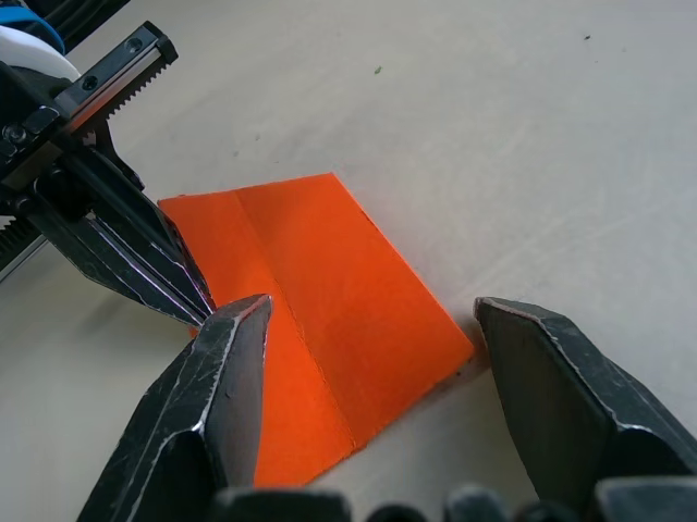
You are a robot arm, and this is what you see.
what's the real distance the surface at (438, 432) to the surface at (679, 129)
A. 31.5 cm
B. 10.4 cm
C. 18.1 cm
B
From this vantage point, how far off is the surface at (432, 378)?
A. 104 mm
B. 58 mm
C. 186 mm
A
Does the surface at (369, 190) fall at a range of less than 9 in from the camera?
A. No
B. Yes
B
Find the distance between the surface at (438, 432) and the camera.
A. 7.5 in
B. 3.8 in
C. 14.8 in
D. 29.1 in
B
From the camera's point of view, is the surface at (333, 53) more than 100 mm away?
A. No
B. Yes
B
